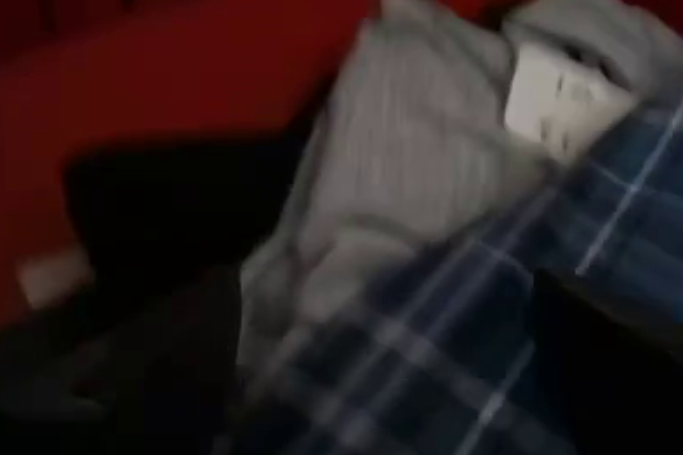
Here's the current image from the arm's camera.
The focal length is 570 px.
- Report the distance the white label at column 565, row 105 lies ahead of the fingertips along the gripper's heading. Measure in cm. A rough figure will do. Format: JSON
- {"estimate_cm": 8}
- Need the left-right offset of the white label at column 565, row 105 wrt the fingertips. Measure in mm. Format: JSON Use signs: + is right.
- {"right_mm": 59}
